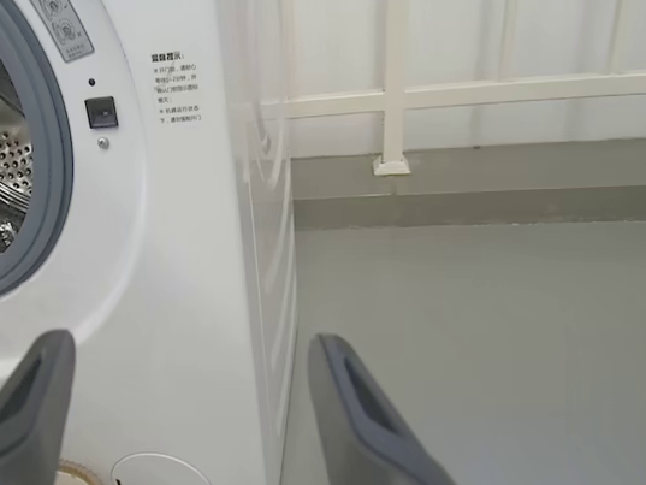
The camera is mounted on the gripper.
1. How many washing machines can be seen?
There is one washing machine.
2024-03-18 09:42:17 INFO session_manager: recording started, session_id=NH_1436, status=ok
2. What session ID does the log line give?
NH_1436
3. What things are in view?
In view are a white washing machine, a pale railing, a grey ledge, a grey floor and two grey gripper fingers.
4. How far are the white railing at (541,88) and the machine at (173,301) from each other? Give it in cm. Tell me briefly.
Best guess: 97.4 centimetres.
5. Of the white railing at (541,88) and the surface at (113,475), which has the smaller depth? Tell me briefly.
The surface at (113,475), I think.
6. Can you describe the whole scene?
A white front-loading appliance stands on the left with its round door opening partly in view and some printed Chinese text beside it. To the right is a smooth grey floor, with a pale railing along a low grey ledge at the back. Two grey gripper fingers reach in from the bottom of the view.
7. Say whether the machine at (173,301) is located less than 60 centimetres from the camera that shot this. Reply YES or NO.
YES
